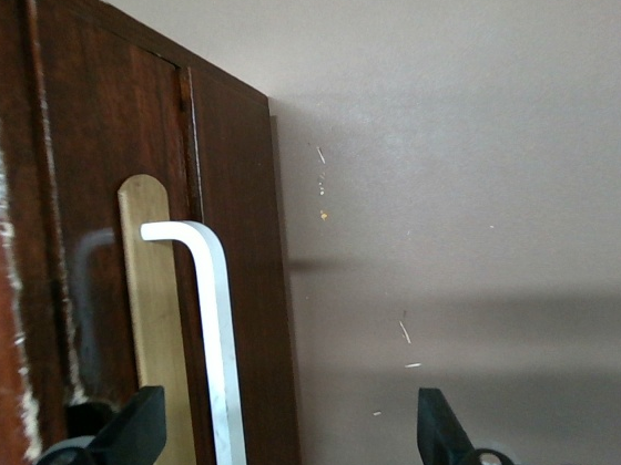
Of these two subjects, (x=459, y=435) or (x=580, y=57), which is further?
(x=580, y=57)

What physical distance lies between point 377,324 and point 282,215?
108 mm

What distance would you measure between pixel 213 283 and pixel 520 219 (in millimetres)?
209

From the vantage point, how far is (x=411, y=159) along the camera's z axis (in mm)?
296

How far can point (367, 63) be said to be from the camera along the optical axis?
0.301m

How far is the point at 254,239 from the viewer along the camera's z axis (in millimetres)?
278

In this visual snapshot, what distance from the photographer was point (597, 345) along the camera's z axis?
0.268 metres

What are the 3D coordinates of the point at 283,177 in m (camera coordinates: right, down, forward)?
(-0.020, -0.041, 0.326)

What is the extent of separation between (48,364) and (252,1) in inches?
11.40

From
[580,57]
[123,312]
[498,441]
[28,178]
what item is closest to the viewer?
[28,178]

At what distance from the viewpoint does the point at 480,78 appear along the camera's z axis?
27.9cm

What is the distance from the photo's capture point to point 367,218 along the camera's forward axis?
0.309 meters

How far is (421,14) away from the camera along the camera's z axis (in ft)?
0.944

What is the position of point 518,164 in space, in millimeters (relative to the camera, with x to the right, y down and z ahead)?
(135, -44, 276)

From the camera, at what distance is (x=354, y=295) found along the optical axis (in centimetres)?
31.5

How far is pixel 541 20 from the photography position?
26.6cm

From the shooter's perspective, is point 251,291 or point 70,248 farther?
point 251,291

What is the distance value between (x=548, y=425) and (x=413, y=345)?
101 millimetres

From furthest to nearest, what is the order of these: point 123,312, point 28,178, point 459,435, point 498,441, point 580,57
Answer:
point 498,441 > point 580,57 > point 123,312 > point 28,178 > point 459,435

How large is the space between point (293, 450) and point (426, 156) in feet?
0.762

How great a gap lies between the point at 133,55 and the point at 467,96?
0.673 feet

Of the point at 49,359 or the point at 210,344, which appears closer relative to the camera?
the point at 49,359

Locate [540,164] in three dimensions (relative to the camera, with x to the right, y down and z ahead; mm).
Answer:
(148, -44, 272)
